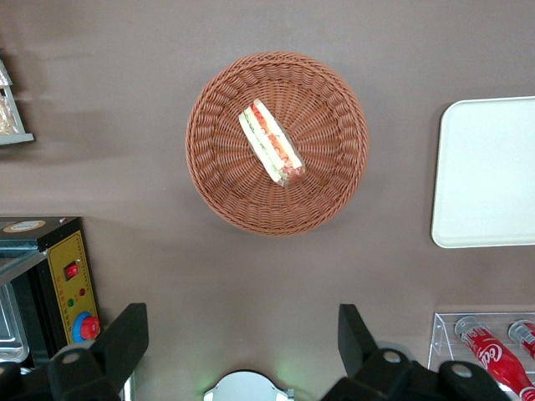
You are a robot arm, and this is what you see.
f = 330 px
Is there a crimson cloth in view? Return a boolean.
False

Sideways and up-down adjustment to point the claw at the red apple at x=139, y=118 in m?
Not in frame

